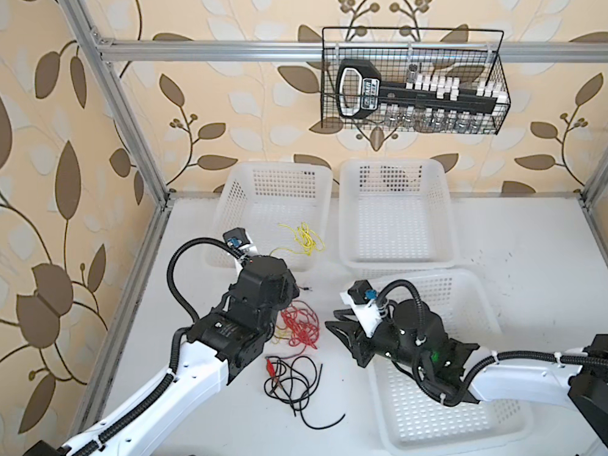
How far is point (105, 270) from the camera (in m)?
1.006
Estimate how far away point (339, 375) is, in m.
0.898
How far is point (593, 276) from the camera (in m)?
1.066
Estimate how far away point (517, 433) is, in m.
0.746
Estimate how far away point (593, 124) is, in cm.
107.8
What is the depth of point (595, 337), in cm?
51.5
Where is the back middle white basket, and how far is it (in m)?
(395, 215), 1.184 m
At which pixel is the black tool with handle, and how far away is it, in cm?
(361, 93), 85.6 cm
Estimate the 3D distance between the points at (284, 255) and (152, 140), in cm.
44.5
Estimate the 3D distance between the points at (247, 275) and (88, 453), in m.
0.256
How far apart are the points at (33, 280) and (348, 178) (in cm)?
70.3
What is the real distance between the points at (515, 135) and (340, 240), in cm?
51.5
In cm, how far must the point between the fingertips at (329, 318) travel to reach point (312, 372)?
13.7
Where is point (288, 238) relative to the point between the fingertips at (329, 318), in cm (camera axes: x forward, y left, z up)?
1.8, 7.8, 14.6
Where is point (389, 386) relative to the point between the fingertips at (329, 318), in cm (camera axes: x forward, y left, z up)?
7.2, -11.6, -14.8
